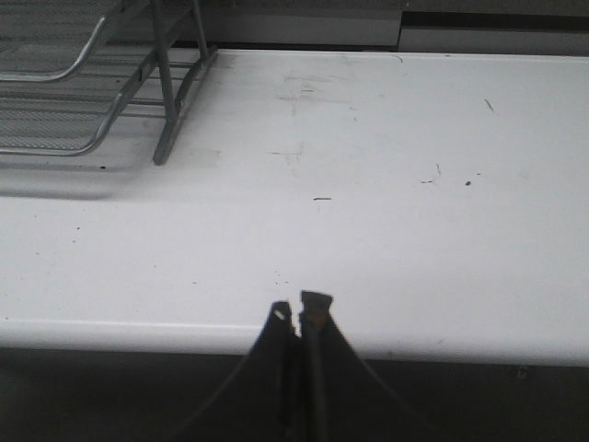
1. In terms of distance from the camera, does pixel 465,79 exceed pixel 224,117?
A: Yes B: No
A
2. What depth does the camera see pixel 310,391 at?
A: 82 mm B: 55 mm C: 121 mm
A
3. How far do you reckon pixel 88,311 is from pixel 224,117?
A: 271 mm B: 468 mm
A
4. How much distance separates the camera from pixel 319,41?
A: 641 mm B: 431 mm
A
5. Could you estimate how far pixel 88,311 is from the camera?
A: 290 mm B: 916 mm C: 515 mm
A
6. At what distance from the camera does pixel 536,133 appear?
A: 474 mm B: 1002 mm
A
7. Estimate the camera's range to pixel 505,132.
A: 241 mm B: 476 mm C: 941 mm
B
